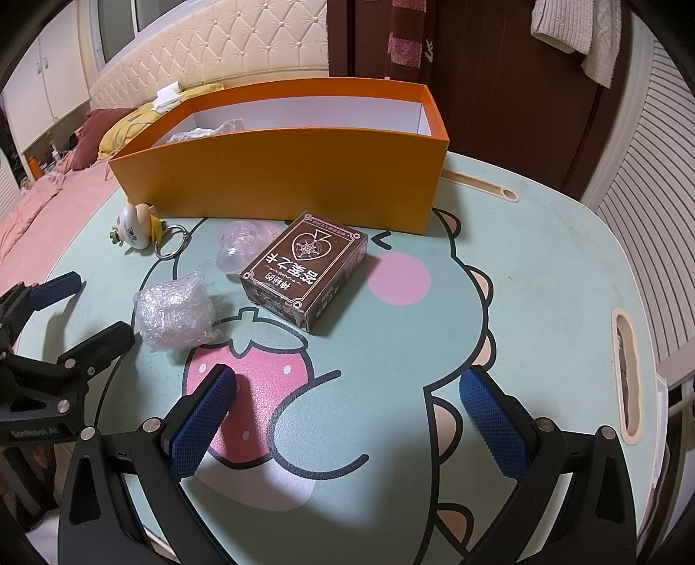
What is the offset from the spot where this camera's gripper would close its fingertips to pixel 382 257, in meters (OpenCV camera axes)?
(0.020, -0.057, 0.023)

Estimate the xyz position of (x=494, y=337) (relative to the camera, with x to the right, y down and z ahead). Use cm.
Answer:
(7.8, 2.3, 12.2)

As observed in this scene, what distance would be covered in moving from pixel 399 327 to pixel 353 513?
0.089m

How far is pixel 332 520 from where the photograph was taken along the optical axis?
3.06 inches

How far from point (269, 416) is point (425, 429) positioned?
0.067m

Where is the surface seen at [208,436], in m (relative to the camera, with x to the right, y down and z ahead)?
(-0.050, 0.052, 0.078)

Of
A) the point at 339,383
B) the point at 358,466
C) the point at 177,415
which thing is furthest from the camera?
the point at 339,383

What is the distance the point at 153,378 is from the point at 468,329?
16.8 cm

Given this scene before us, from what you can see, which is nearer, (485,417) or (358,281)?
(485,417)

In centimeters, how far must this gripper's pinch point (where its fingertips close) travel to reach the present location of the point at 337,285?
4.0

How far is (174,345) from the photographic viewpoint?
0.352ft

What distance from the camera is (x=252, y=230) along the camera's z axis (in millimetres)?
154

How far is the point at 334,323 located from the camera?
129mm

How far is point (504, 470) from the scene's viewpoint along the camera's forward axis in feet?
0.201

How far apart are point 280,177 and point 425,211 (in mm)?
85

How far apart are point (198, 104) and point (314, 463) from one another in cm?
31.8

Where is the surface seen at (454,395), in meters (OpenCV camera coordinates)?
(0.049, 0.047, 0.107)

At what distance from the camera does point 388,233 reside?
0.162 meters

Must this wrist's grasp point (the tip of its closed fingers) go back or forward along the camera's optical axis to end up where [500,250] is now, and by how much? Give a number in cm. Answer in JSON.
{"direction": "forward", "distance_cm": 2.6}

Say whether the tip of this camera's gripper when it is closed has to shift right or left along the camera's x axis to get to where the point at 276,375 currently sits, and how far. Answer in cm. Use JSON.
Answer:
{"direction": "left", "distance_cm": 3.2}

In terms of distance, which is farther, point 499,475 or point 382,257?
point 382,257

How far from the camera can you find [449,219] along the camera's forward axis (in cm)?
17.1

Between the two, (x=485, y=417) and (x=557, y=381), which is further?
(x=557, y=381)

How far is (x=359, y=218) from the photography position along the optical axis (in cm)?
15.8

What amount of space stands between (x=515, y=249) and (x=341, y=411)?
153 mm

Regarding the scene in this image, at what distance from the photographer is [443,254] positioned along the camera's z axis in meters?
0.153

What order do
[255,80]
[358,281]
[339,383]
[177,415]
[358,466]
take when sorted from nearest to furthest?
[177,415], [358,466], [339,383], [358,281], [255,80]
